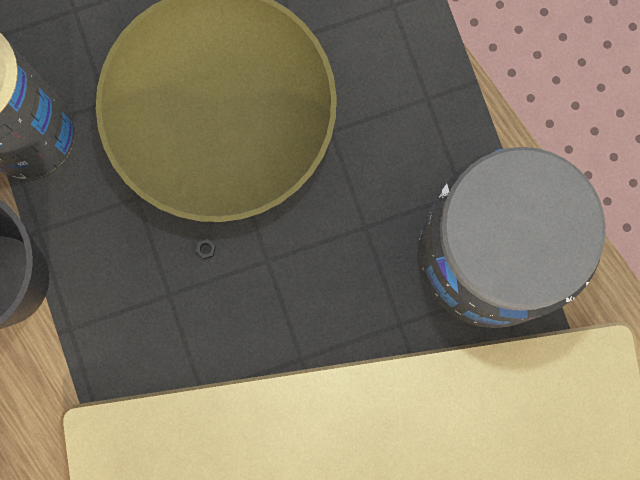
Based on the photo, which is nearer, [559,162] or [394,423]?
[559,162]

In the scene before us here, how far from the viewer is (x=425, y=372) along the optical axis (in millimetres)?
643

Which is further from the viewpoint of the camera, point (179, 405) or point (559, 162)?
point (179, 405)

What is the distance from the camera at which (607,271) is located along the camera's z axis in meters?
0.66

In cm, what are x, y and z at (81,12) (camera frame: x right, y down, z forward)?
(-13.8, -13.1, 68.2)

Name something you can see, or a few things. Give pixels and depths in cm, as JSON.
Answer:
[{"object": "jar", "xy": [511, 237], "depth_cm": 55.2}]

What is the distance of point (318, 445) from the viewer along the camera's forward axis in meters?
0.64

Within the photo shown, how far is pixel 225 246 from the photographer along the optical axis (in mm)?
665

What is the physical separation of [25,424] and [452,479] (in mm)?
236

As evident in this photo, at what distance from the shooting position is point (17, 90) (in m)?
0.55

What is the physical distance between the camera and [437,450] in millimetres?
638

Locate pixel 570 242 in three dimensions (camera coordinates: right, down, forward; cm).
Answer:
(11.7, 0.1, 55.2)

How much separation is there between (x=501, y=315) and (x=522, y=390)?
0.296 ft

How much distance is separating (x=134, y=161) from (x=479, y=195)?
204 mm

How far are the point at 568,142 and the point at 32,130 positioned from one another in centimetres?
106.8

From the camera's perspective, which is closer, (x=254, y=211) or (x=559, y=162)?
(x=559, y=162)

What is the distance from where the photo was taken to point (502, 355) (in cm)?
64.4

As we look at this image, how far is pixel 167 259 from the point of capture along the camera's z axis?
66.4 centimetres
